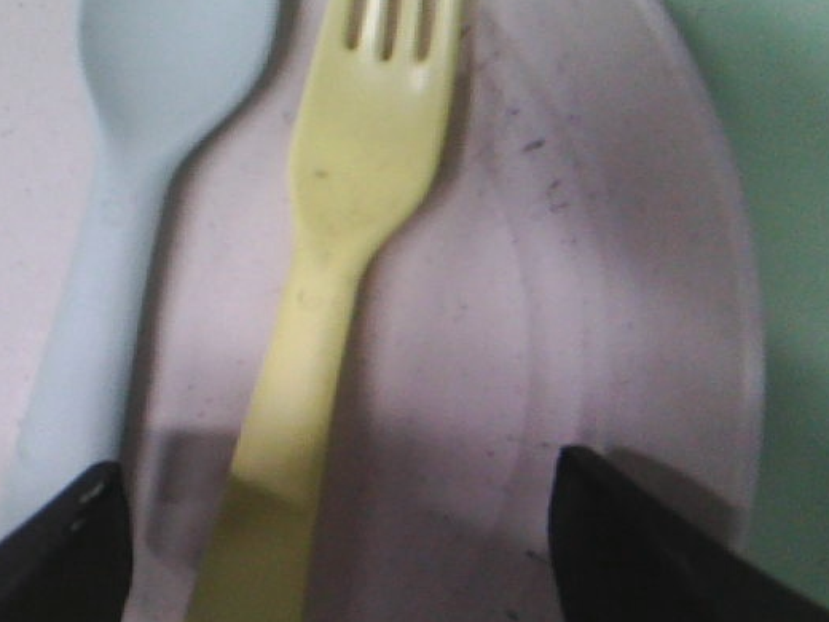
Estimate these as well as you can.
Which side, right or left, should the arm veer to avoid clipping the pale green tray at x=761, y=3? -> Left.
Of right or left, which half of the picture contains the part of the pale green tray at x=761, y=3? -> Right.
